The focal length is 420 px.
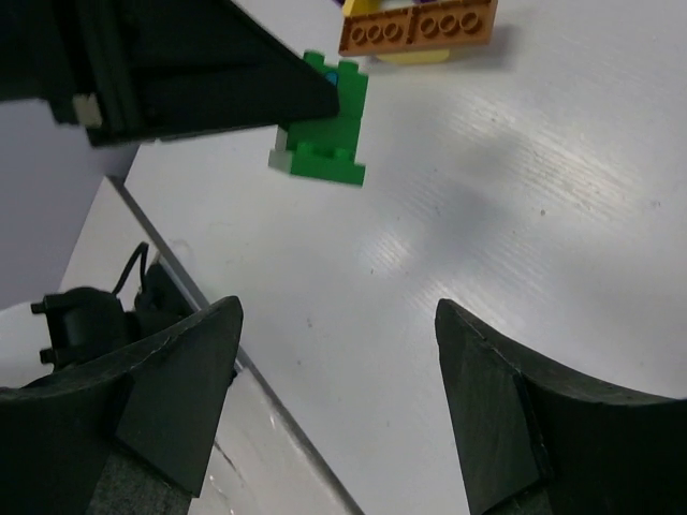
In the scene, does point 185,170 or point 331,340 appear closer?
point 331,340

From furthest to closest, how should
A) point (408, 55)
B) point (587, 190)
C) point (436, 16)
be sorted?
point (408, 55), point (436, 16), point (587, 190)

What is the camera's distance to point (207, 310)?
127mm

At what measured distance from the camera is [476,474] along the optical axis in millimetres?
100

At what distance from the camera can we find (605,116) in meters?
0.262

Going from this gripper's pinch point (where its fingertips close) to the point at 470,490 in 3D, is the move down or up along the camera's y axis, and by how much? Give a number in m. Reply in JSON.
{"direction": "down", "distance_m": 0.041}

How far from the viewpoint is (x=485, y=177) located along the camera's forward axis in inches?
11.97

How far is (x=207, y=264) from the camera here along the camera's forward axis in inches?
19.14

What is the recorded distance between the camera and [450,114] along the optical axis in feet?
1.058

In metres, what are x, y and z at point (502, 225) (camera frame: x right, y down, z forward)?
(0.106, -0.021, 0.295)

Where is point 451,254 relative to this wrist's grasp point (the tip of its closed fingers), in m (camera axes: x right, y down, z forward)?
(0.080, -0.019, 0.167)

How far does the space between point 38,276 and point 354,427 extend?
23.48 inches

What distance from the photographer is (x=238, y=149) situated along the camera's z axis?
18.34 inches

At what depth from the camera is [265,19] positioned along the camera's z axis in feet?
1.483

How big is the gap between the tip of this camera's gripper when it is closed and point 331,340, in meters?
0.236

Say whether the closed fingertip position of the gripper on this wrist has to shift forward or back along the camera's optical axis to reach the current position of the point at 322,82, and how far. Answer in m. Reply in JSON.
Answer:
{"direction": "forward", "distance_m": 0.020}

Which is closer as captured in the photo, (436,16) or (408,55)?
(436,16)

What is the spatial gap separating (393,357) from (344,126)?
21.5 centimetres

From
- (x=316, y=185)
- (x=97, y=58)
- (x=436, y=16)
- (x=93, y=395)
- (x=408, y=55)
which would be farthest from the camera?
(x=316, y=185)

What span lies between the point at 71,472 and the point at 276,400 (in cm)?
36.9

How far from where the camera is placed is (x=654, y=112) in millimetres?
247

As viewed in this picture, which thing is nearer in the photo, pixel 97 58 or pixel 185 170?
pixel 97 58

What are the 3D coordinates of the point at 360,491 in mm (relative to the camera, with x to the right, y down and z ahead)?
(7, 198, 351)

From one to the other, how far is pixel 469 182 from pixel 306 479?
297 mm

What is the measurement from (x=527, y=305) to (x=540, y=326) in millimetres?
16

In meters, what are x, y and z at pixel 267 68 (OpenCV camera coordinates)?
(-0.032, -0.071, 0.159)

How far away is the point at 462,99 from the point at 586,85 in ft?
0.276
